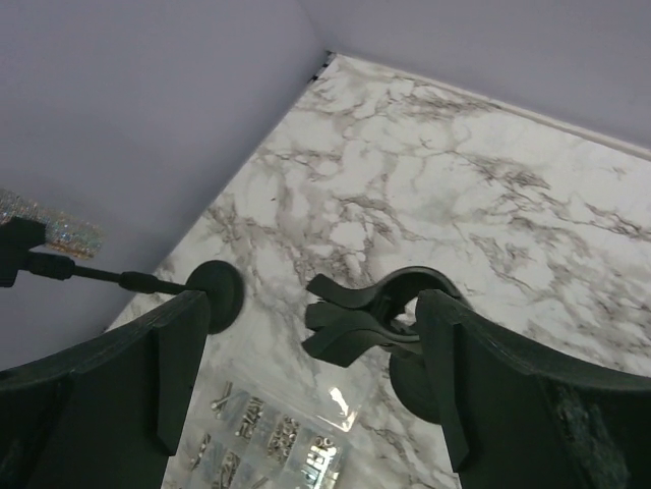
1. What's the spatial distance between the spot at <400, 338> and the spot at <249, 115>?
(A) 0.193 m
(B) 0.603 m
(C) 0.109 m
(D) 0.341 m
B
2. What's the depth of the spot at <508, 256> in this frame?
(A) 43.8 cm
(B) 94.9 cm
A
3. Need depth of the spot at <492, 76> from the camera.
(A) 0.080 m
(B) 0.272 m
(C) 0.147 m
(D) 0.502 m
D
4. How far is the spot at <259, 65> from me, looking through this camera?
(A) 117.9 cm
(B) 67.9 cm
B
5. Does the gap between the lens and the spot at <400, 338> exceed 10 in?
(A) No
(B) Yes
A
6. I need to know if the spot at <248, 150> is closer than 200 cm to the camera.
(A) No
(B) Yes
B
